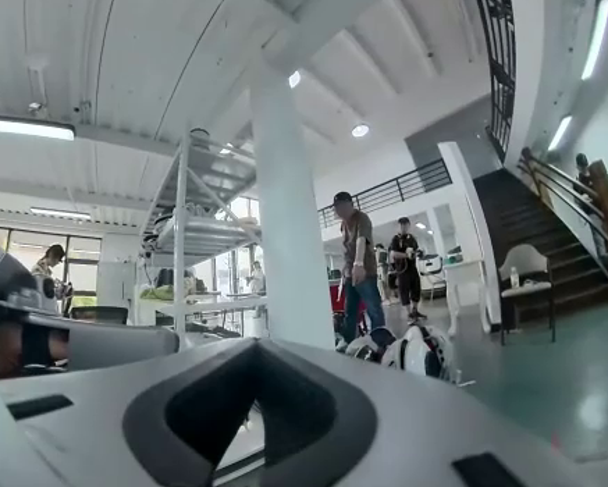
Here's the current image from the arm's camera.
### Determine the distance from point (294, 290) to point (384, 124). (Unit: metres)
6.575

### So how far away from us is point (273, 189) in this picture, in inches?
40.1

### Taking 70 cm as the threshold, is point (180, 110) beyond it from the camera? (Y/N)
Y

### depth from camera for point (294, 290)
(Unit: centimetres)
92.4

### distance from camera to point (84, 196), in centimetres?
222.8

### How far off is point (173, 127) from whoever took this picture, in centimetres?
169.6

